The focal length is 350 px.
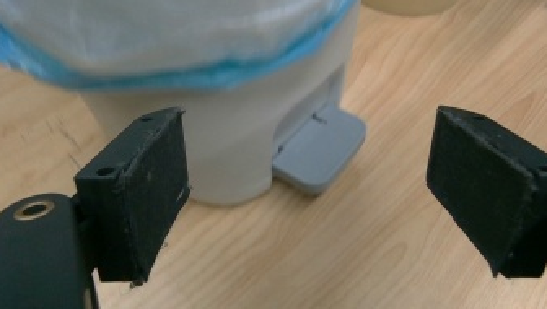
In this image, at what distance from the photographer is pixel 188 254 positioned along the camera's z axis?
0.747ft

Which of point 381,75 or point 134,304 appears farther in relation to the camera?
point 381,75

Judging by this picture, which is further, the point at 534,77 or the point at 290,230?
the point at 534,77

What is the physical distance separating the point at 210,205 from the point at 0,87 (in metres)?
0.250

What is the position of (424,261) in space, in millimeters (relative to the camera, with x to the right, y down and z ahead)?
(93, 66, 218)

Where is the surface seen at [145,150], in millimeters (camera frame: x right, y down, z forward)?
(-30, -1, 83)

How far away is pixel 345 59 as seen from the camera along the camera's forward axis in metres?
0.231

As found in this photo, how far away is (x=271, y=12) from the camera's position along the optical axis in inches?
4.97

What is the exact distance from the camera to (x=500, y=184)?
7.8 cm

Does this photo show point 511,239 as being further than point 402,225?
No

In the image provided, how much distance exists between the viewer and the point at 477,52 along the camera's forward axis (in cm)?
34.2

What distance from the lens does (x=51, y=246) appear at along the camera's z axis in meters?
0.062

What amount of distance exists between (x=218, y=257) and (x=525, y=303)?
0.181m

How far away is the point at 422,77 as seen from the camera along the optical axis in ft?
1.057

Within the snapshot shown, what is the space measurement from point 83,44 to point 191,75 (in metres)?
0.037

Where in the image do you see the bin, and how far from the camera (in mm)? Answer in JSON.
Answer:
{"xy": [225, 140], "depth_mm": 190}

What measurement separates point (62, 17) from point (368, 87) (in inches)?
10.14

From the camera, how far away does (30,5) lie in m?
0.107
